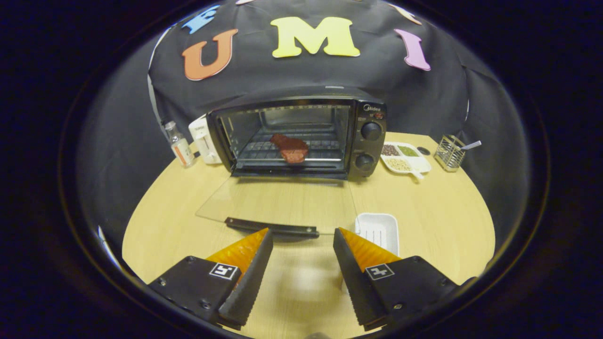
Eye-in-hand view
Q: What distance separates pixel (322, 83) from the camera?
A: Looks like 49.5 centimetres.
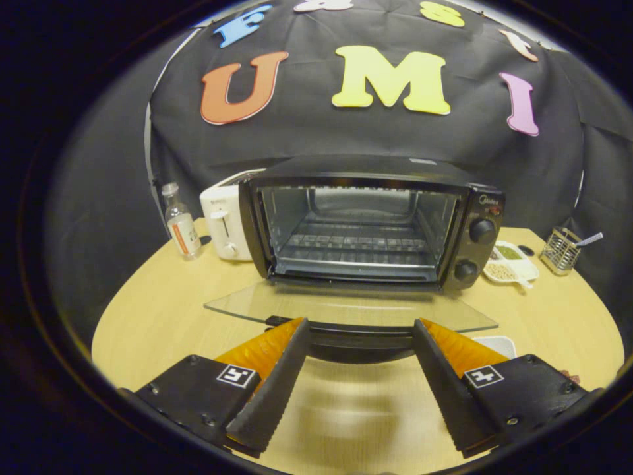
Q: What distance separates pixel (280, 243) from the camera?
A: Looks like 33.1 centimetres.
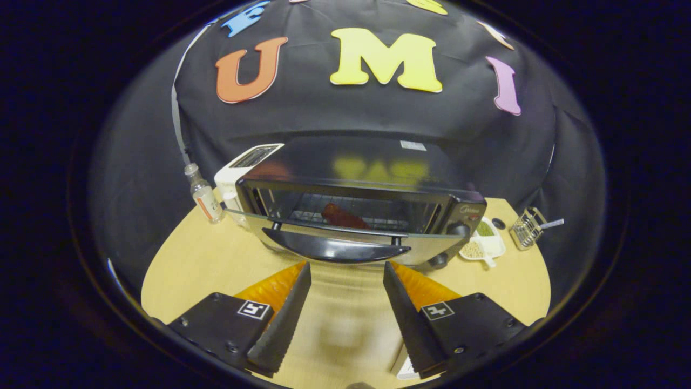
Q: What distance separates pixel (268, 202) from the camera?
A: Looks like 25.4 centimetres.
